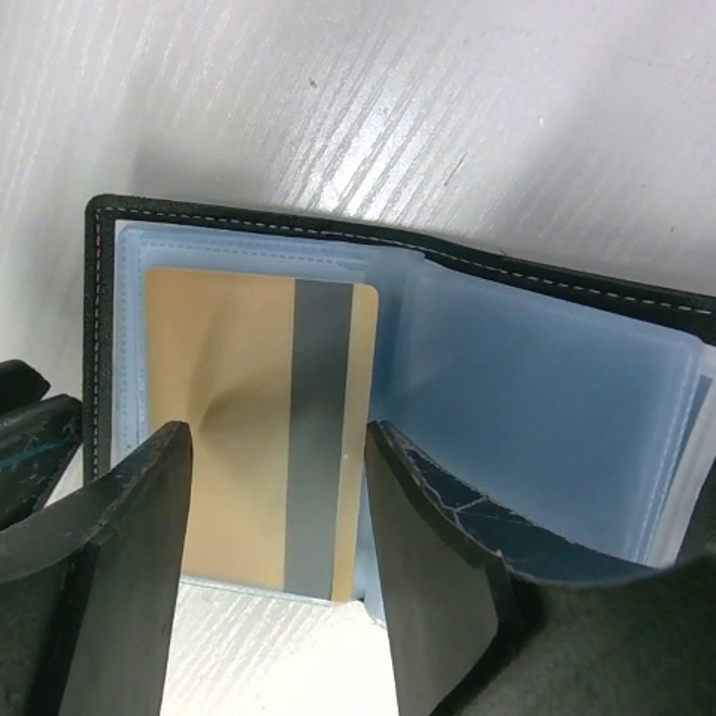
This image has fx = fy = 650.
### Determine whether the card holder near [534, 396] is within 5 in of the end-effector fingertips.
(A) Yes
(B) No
(A)

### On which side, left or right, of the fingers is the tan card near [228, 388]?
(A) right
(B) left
(B)

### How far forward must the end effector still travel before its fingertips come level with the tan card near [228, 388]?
0.011 m

